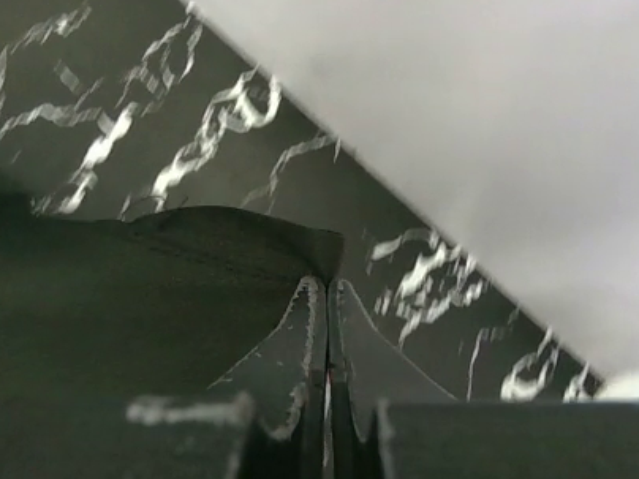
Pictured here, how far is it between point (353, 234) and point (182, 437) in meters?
0.298

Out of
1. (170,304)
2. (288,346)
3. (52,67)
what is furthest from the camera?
(52,67)

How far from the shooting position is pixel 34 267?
245 mm

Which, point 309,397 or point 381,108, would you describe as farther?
point 381,108

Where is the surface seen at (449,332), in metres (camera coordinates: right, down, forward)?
(0.072, 0.051, 0.341)

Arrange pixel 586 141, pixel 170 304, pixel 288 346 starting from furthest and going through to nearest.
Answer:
pixel 170 304, pixel 586 141, pixel 288 346

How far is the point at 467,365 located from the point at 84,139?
229mm

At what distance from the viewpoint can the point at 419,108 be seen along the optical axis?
0.925 ft

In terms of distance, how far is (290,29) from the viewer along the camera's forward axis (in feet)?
0.970

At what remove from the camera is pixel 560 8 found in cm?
19.5

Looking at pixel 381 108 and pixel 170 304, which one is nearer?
pixel 170 304

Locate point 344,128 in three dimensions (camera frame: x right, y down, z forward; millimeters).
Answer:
(13, -60, 334)

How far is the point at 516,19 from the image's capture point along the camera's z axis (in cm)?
20.9

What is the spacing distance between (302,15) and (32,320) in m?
0.173

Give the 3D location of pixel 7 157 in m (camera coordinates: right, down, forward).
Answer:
(-0.138, -0.036, 0.274)

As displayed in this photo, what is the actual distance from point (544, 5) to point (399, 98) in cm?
9.6

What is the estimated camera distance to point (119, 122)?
29.4 centimetres

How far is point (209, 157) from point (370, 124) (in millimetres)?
83

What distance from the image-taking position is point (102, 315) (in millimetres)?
246

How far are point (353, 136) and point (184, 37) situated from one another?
0.334ft

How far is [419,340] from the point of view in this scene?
0.333 metres

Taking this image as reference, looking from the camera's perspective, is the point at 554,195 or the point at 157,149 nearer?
the point at 554,195

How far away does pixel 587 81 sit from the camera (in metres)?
0.212
